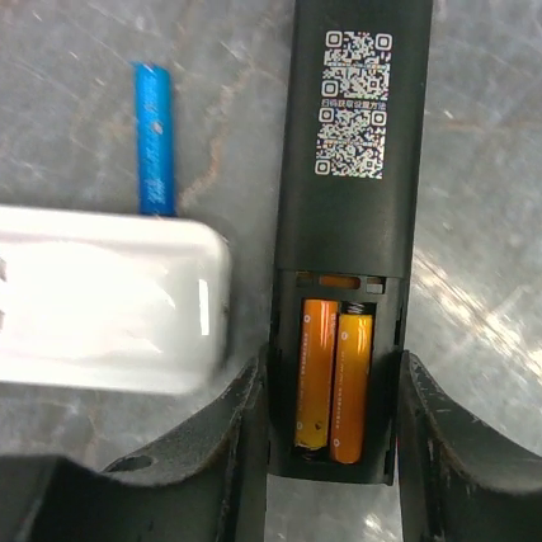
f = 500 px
<question>If you sort the blue battery near (154,113) and the orange battery near (317,339) by x ascending, which is at index 0, the blue battery near (154,113) or the orange battery near (317,339)?</question>
<answer>the blue battery</answer>
<question>To move the view from the blue battery near (154,113) over to the orange battery near (317,339), should the camera pan left or right?</question>
<answer>right</answer>
<question>In a y-up frame laid over the photo, is the y component of the offset vector from the orange battery near (317,339) toward the blue battery near (154,113) positive or negative?</question>
<answer>positive</answer>
